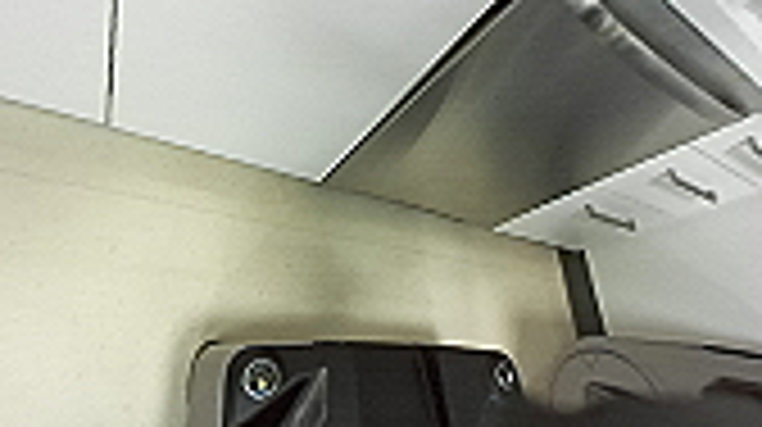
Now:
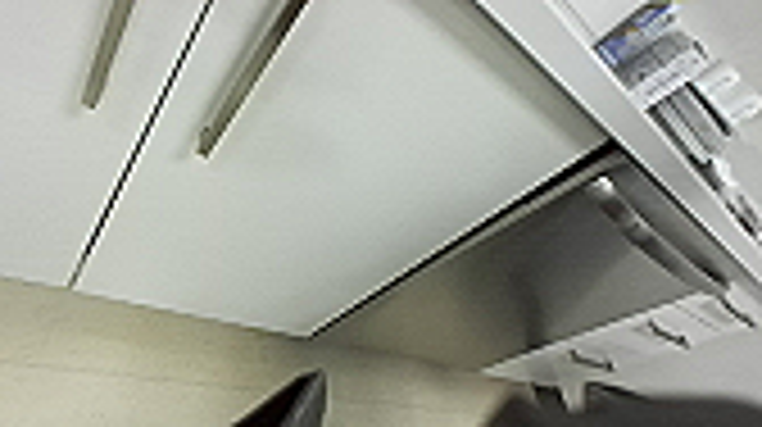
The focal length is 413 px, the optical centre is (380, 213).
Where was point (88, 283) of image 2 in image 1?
[123, 120]
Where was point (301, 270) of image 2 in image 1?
[298, 106]
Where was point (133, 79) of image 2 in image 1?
out of view
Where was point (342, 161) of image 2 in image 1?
out of view
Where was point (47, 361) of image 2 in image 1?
[103, 186]
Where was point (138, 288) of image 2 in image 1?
[164, 127]
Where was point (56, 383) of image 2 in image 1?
[113, 204]
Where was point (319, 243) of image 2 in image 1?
[307, 73]
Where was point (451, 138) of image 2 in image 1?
out of view
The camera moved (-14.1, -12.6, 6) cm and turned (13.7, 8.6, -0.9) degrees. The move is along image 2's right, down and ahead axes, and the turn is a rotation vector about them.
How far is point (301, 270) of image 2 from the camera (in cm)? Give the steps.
Same point in image 1: (298, 106)
Lens distortion: small
With the camera's turn undone = (298, 106) rotated by (-13.7, -8.6, 0.9) degrees = (236, 203)
Shift in y = 203 - 270 = -67 px
Pixels from centre = 203 - 213 = -10 px
Depth = (focal length * move down - pixels from centre * move ahead) / shift = (413 * (-12.6) - (-10) * 6) / (-67) = (-5203.8 - (-60)) / (-67) = -5143.8 / (-67) = 76.8 cm
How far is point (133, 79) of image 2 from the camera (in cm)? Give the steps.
Same point in image 1: out of view, so can't triangulate
Depth: about 42.3 cm
